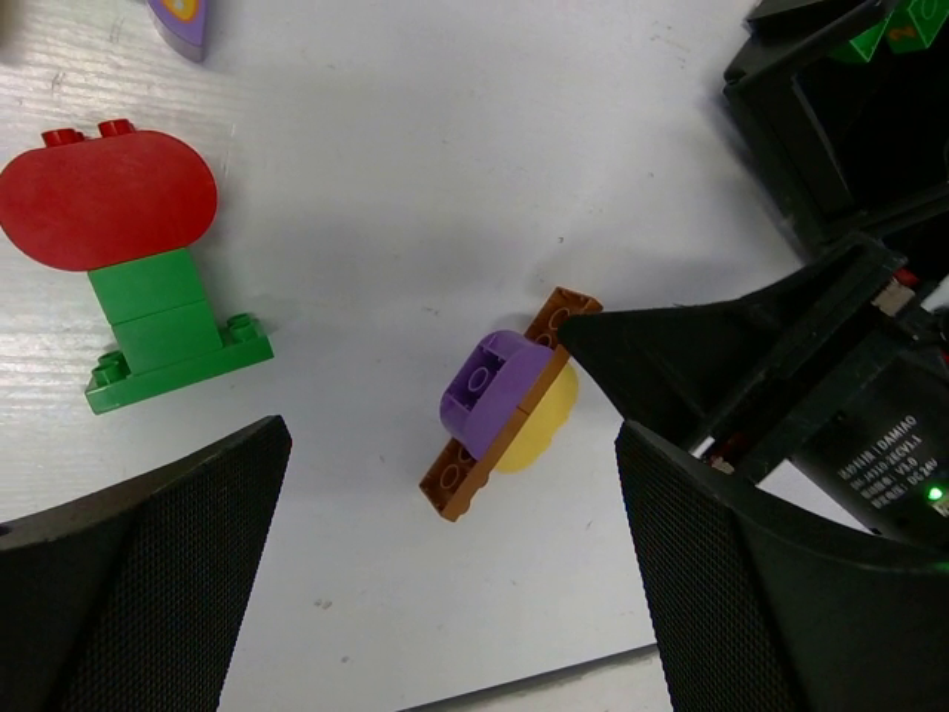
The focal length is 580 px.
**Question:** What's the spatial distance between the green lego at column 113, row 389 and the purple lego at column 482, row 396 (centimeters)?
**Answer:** 14.8 cm

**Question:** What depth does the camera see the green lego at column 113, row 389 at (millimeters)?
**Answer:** 200 mm

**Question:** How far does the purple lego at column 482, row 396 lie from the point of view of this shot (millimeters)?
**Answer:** 271 mm

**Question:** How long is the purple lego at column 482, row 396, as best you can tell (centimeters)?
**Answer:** 5.7 cm

